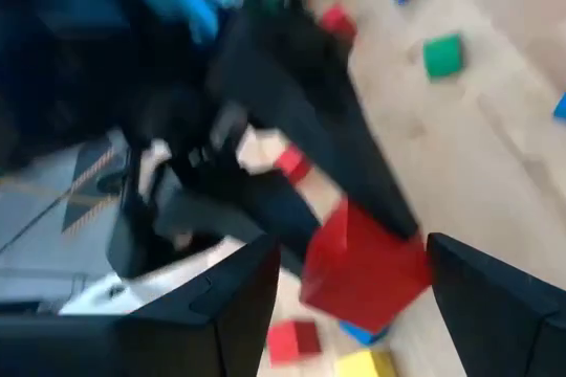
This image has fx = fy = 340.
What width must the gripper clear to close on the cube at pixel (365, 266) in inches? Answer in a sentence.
I'd put it at 1.5 inches.
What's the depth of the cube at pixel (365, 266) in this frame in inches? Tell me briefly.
Looks like 3.8 inches.
